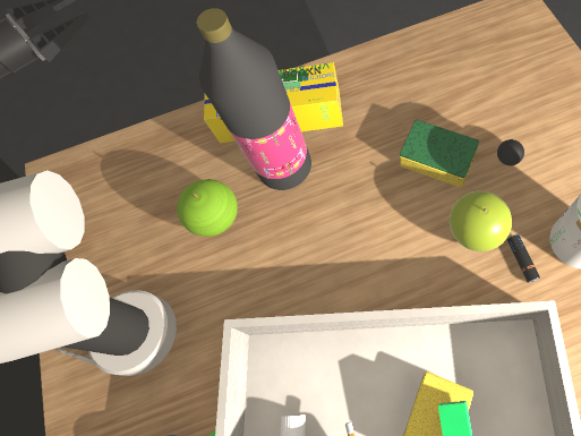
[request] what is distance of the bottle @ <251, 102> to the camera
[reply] The depth is 52.6 centimeters.
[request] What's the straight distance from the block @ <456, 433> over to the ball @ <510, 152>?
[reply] I'd say 38.1 centimeters.
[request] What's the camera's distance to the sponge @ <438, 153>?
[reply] Roughly 65.5 centimeters.
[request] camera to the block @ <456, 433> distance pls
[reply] About 50.0 centimeters.
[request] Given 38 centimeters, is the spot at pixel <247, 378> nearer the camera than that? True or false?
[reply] false
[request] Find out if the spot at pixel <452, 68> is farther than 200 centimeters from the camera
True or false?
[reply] false
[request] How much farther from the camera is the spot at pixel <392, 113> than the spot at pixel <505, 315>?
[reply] 19.3 centimeters farther.
